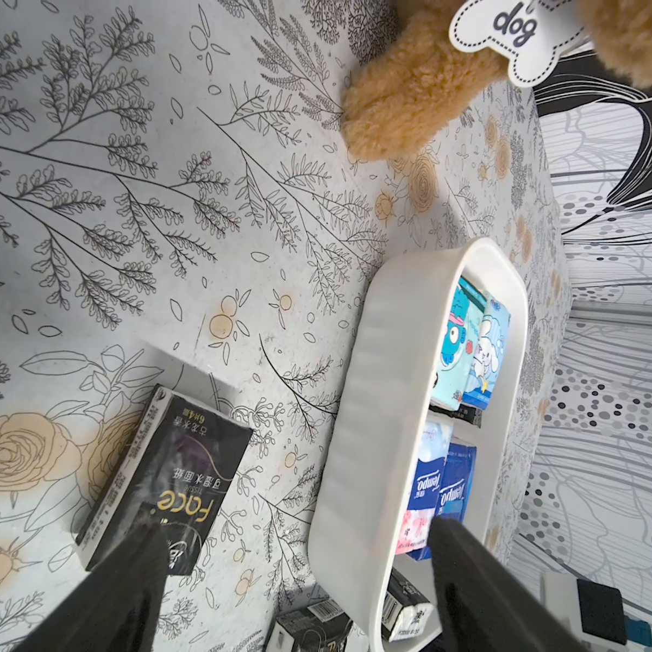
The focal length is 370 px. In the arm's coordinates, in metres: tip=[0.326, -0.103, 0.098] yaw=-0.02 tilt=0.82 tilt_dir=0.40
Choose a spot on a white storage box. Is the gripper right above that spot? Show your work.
White storage box: at (373, 449)
Spot straight below the gripper: (171, 448)
Offset right in the picture ≈ 0.113 m
Offset up in the picture ≈ -0.034 m
Picture right, in the arm's axes = (cos(yaw), sin(yaw)) = (cos(-0.02), sin(-0.02)) = (1.000, -0.020)
Picture up, in the arm's axes = (-sin(yaw), cos(yaw)) = (0.020, 1.000)
Move = offset right × picture right + offset up × picture up = 0.113 × (1.000, -0.020) + (-0.034) × (0.020, 1.000) = (0.112, -0.036) m
New position = tip + move = (0.326, -0.103) + (0.112, -0.036) = (0.438, -0.139) m
Distance to move = √(0.112² + (-0.036)²) = 0.118 m
Lined up (within 0.02 m)? 0.118 ≥ 0.02, so no
